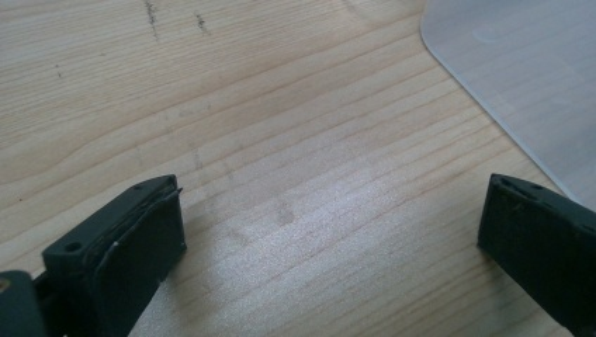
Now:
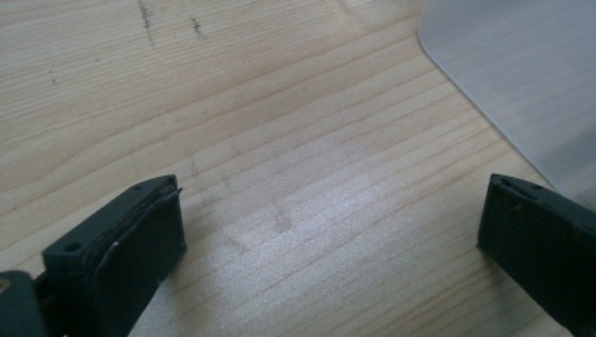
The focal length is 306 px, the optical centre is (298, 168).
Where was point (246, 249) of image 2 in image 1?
[249, 241]
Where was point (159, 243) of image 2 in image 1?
on the gripper
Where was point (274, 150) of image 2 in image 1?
[277, 145]
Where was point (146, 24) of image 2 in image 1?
[152, 20]
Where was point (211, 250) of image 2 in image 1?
[214, 242]
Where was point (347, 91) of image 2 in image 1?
[350, 87]
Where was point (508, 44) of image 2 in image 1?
[510, 42]
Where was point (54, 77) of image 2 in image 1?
[60, 71]
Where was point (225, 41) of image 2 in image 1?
[229, 37]
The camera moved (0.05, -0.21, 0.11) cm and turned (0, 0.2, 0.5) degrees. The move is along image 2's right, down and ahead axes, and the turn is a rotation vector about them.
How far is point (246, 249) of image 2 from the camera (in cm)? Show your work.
Same point in image 1: (249, 241)
Lens distortion: small
With the camera's turn undone = (249, 241) rotated by (0, -0.2, -0.5) degrees = (249, 241)
Shift in y = 241 - 249 = -8 px, too small to triangulate
Depth ≈ 9.8 cm
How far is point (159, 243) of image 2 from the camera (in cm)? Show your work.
Same point in image 1: it moves with the camera, so can't triangulate
Depth ≈ 7.3 cm
